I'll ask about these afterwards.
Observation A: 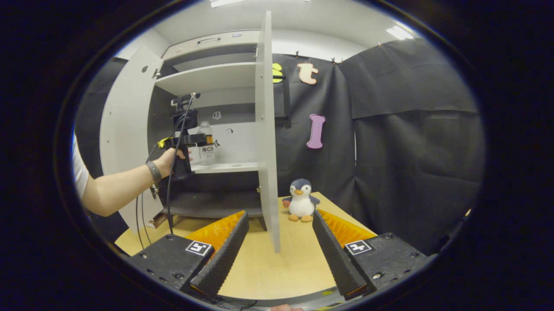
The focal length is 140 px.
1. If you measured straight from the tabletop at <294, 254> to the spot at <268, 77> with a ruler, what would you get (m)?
0.621 metres
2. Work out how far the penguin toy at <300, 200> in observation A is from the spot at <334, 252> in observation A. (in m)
0.595 metres
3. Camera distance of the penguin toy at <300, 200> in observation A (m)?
0.640 metres
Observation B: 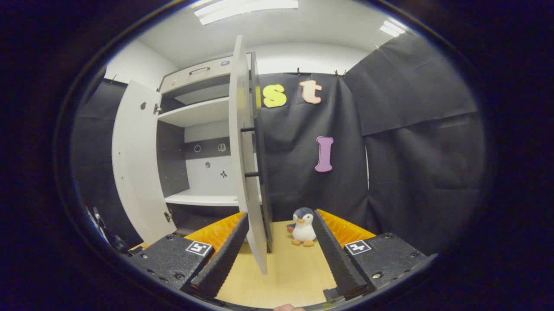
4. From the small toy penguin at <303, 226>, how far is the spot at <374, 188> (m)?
0.685 metres
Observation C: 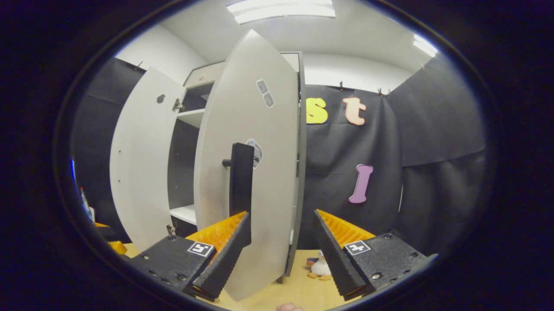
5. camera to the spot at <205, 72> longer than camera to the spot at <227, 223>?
Yes
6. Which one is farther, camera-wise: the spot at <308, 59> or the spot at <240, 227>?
The spot at <308, 59>
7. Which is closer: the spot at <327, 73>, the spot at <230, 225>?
The spot at <230, 225>
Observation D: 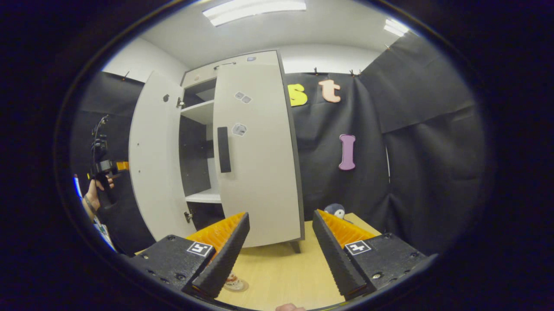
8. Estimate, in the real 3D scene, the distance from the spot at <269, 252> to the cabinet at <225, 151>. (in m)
0.590 metres
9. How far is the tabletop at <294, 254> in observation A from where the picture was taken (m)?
0.407 metres
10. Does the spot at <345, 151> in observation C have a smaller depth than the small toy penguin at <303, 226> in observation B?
No
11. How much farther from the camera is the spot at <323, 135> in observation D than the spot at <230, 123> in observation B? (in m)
0.728 metres
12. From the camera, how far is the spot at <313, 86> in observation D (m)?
0.985 metres
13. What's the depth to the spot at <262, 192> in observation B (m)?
0.466 metres
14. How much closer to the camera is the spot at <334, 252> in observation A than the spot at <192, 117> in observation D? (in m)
0.520 metres
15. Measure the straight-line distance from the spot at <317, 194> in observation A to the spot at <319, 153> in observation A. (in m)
0.361 metres
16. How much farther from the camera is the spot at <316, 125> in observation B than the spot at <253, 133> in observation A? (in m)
0.261 metres
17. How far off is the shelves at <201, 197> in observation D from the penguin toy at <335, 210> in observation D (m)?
0.614 metres
